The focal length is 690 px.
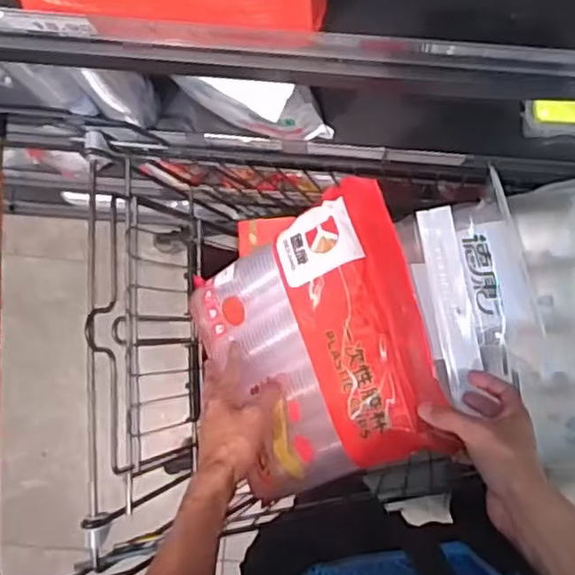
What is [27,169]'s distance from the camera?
111.0 cm

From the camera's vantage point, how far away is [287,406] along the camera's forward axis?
0.732m

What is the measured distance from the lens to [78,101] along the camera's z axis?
78.4 cm

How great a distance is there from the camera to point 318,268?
0.716 metres

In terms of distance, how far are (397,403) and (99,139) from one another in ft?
1.320

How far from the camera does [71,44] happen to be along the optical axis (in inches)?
21.65

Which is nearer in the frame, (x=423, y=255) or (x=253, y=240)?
(x=423, y=255)

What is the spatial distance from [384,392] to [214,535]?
19.9 centimetres

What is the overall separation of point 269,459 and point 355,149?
368mm

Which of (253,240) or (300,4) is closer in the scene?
(300,4)

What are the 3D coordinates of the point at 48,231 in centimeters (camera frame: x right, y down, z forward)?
(-49.3, -11.8, 146.7)

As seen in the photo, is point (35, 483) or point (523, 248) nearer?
point (523, 248)

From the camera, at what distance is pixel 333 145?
2.711 ft

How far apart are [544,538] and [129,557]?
1.401 feet

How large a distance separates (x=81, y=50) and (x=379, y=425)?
422 millimetres

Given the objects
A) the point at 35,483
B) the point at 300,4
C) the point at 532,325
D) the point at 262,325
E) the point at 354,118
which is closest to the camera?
the point at 300,4

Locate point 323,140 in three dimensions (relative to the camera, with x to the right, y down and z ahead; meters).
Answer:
(0.045, -0.178, 0.823)

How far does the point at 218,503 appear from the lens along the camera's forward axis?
0.614 meters

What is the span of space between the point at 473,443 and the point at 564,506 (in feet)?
0.273

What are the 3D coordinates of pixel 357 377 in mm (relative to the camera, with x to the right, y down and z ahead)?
(70, 87, 683)

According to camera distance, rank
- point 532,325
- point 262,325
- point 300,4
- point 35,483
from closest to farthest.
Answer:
point 300,4 → point 532,325 → point 262,325 → point 35,483

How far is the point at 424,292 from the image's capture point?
2.405ft

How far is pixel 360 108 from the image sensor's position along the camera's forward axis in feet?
2.864
